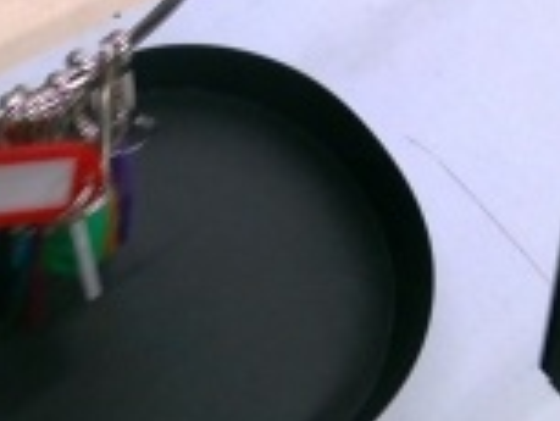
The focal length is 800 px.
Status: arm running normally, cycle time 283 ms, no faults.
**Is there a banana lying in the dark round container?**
No, there's no banana.

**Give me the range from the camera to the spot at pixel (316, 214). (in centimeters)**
31.0

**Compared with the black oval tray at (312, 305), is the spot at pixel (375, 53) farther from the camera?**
Yes

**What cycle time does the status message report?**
283 ms

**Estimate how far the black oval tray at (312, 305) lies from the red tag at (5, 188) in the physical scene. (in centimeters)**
14.7

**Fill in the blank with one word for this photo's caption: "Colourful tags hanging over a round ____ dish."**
Black

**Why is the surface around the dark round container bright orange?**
It isn't orange; the surface is a pale bluish white.

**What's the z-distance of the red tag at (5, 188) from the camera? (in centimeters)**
17.4

